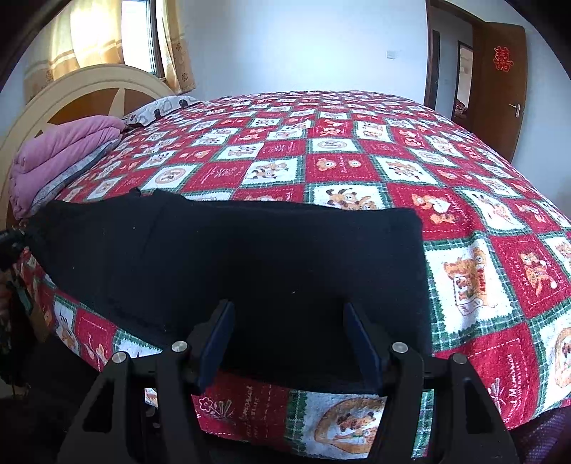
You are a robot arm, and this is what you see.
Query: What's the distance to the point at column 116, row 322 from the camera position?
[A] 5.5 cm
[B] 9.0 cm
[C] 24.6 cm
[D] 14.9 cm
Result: D
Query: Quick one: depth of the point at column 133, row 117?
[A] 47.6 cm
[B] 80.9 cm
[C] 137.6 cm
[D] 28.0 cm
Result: B
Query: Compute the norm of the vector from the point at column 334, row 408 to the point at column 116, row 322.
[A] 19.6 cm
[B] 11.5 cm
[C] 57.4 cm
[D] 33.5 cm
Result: A
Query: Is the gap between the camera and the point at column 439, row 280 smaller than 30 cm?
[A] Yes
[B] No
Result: A
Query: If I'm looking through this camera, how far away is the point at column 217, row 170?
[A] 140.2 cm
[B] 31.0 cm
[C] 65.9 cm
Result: B
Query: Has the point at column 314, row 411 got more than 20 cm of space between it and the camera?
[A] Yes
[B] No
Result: B
